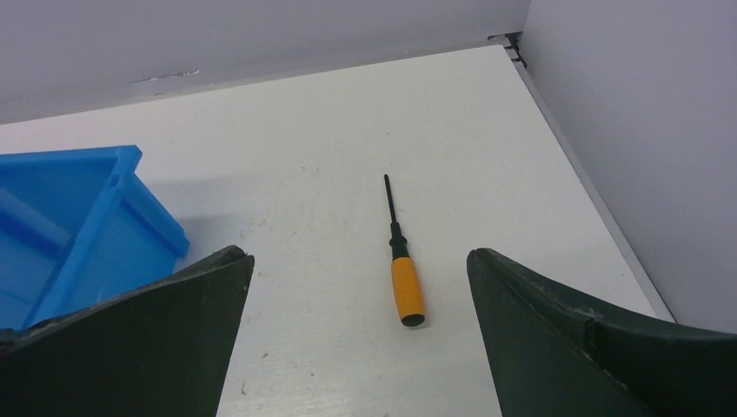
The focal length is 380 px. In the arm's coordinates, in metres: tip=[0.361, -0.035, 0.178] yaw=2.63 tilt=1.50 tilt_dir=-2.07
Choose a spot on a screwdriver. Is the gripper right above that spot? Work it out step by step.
Screwdriver: pixel (405, 281)
Where the gripper would land: (386, 364)
Gap right in the image ≈ 0.019 m
Gap up in the image ≈ 0.059 m
Image right, in the arm's axes = (cos(yaw), sin(yaw)) = (cos(2.63), sin(2.63)) = (-0.872, 0.490)
Image up, in the arm's axes = (-sin(yaw), cos(yaw)) = (-0.490, -0.872)
Move = gap right * image right + gap up * image up = 0.019 * (-0.872, 0.490) + 0.059 * (-0.490, -0.872) = (-0.045, -0.042) m
New position = tip + move = (0.361, -0.035) + (-0.045, -0.042) = (0.316, -0.077) m
Length of the move = sqrt((-0.045)^2 + (-0.042)^2) = 0.062 m
Lined up (within 0.02 m)? 0.062 >= 0.02, so no
